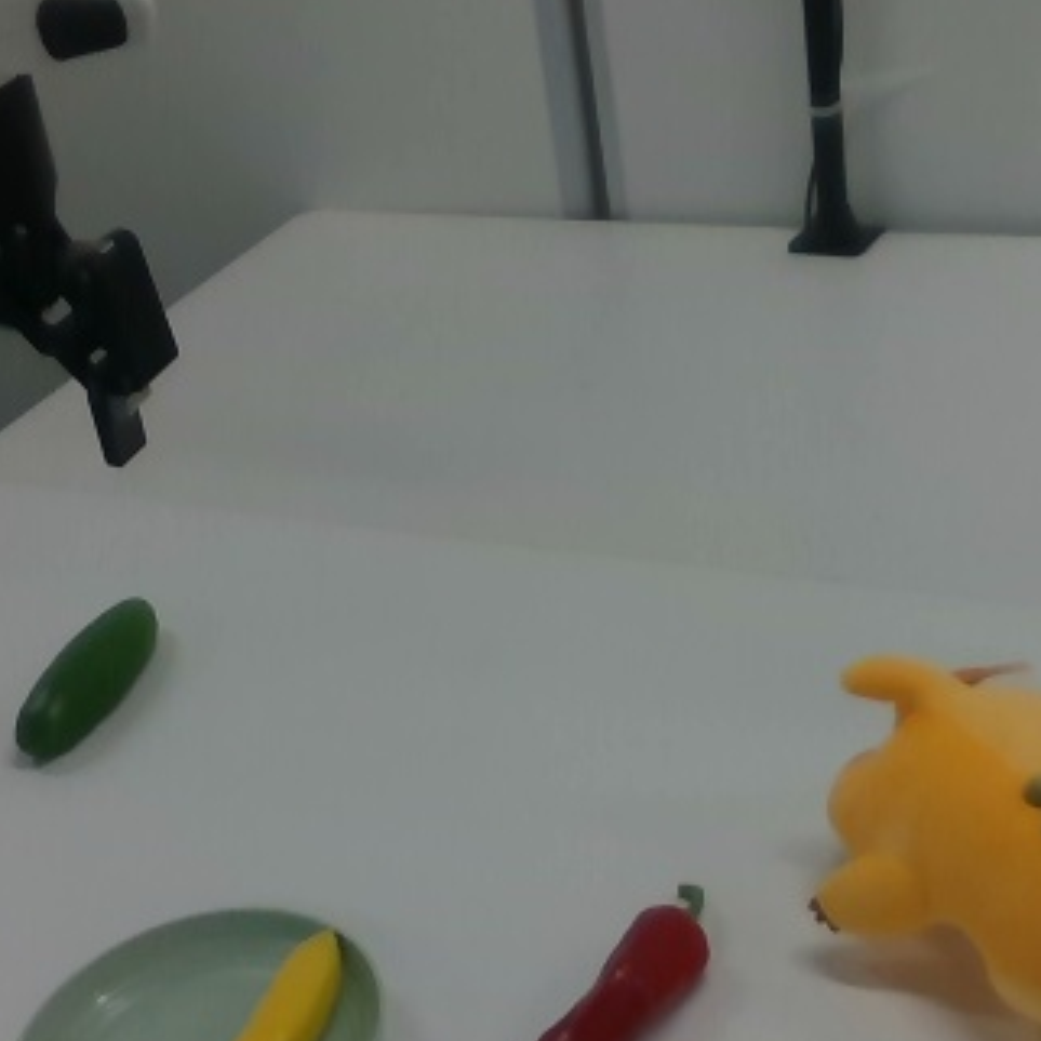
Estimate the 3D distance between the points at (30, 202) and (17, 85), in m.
0.04
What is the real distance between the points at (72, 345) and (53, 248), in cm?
4.0
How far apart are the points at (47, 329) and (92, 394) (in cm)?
3.5
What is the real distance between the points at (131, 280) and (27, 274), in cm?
4.1
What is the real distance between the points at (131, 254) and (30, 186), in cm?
4.5
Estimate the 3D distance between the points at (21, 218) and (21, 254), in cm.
1.7
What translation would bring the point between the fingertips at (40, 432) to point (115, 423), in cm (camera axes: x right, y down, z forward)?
4.1, 0.0, -3.6
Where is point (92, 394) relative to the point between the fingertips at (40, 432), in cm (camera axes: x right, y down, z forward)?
3.3, -1.1, -4.6
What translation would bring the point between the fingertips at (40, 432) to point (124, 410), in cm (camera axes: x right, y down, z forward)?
4.6, -0.5, -4.2
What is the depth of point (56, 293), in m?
0.80
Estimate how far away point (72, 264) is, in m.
0.78
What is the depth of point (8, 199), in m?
0.76
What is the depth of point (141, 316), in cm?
78.7
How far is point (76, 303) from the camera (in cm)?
81.3
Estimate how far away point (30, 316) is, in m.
0.79
